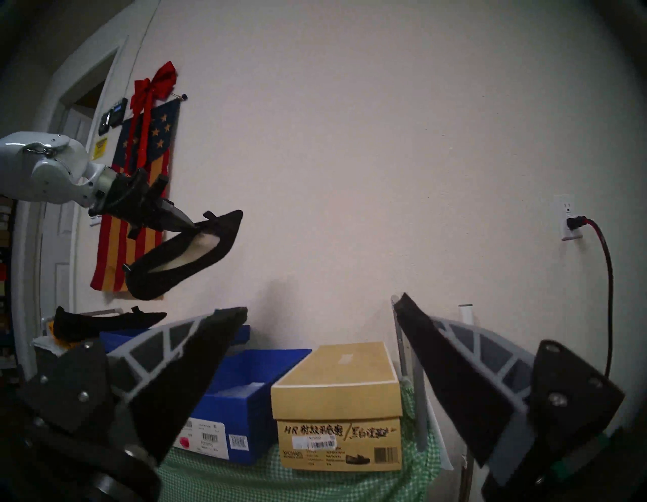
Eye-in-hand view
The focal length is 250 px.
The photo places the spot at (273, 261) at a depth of 66.4 cm.
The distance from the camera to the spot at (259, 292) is 66.2 cm.
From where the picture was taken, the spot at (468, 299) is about 53.8 cm away.
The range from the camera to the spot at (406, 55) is 65.2 cm.
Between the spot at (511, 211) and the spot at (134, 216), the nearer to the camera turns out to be the spot at (134, 216).
